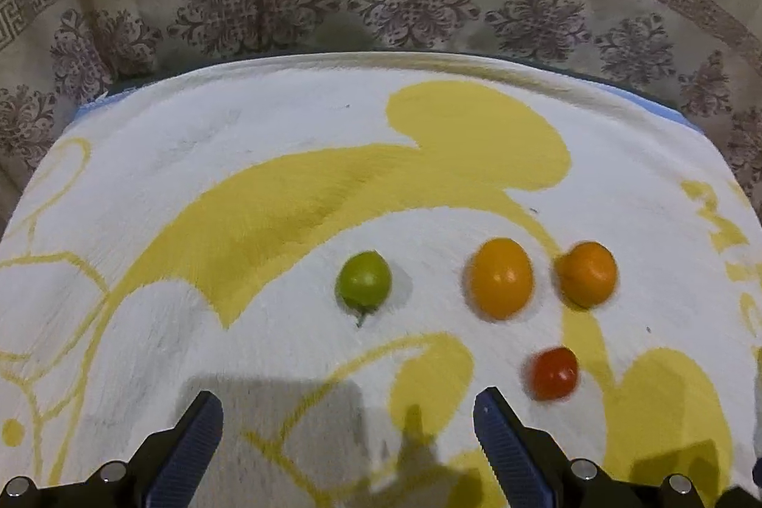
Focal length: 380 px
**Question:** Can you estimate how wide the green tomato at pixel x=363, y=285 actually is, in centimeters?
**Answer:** 2.9

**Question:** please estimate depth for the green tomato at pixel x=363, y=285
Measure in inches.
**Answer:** 7.2

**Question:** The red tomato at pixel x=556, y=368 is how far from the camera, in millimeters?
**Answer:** 163

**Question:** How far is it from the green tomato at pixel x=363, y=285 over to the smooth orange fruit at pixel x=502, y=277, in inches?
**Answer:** 2.8

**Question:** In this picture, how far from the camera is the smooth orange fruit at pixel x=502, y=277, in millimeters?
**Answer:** 179

